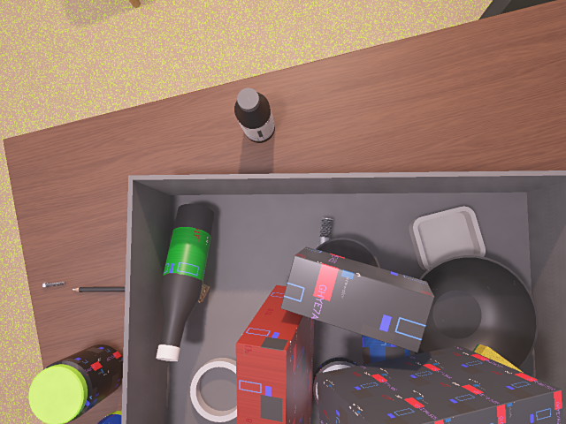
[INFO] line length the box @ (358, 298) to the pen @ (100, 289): 457 millimetres
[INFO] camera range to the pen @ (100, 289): 757 millimetres
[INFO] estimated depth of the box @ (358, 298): 526 millimetres
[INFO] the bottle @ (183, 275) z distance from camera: 659 millimetres
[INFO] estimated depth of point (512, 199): 737 millimetres
